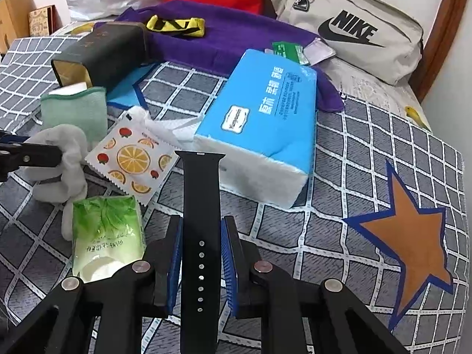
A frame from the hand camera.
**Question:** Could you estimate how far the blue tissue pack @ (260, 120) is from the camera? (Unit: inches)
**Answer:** 7 inches

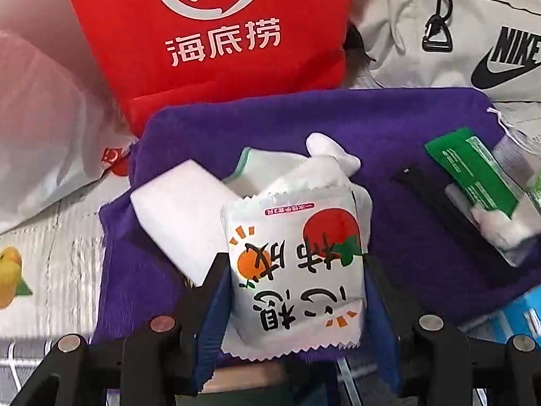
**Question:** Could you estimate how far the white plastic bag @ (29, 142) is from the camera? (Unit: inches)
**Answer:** 8 inches

